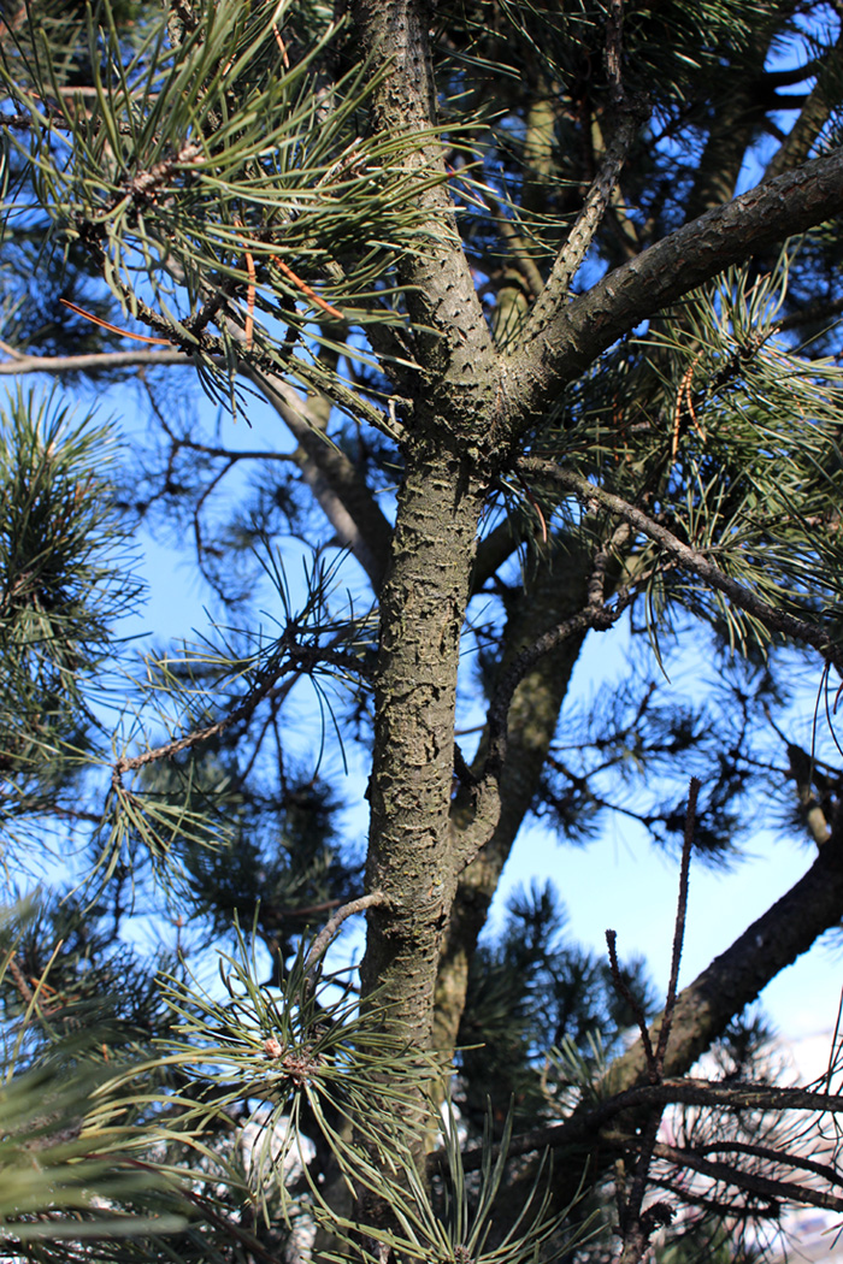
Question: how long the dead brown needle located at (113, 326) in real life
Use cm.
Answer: Around 5.9cm.

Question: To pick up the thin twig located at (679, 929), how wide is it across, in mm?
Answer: Around 6mm.

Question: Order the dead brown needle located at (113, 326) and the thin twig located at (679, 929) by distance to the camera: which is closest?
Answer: The dead brown needle.

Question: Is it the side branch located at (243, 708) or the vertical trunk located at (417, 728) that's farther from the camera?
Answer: The side branch.

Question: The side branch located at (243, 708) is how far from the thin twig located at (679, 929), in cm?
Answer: Around 31.0cm.

